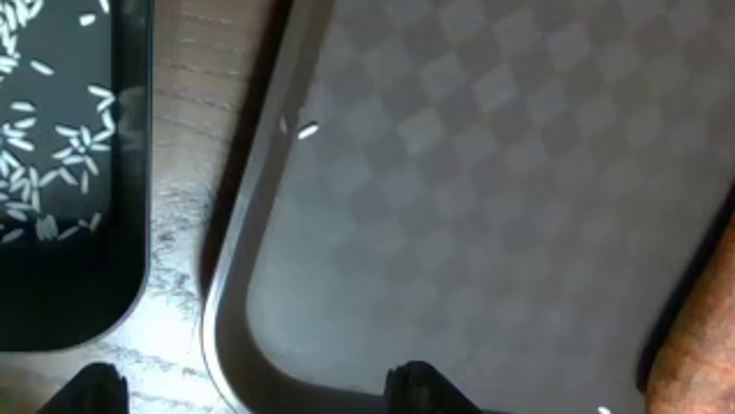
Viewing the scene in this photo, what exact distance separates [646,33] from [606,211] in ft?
0.195

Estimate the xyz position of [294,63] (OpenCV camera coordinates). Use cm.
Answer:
(-2.1, -4.0, 21.0)

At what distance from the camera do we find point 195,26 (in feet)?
0.655

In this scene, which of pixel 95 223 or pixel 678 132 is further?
pixel 678 132

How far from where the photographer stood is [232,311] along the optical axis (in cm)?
23.6

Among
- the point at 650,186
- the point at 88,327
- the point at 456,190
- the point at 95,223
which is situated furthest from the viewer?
the point at 650,186

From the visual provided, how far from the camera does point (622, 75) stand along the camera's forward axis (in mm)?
244

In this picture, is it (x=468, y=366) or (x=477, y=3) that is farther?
(x=468, y=366)

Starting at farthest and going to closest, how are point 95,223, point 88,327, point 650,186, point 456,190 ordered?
1. point 650,186
2. point 456,190
3. point 95,223
4. point 88,327

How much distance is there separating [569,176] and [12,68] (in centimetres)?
17.4

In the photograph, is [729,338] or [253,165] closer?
[253,165]

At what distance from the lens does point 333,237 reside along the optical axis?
23.7cm

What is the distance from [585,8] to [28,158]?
0.168m

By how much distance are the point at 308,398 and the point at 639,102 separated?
14.3 cm

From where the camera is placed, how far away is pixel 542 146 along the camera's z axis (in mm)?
246

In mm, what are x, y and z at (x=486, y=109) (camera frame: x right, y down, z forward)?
(35, -30, 235)

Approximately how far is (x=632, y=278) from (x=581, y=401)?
0.051 metres

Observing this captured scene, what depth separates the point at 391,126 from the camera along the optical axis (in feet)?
0.746

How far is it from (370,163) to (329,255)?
0.107ft

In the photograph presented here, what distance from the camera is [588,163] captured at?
0.253m

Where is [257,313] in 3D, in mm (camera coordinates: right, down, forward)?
(-36, 34, 241)

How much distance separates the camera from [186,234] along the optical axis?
225 mm

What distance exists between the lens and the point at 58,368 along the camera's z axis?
231mm
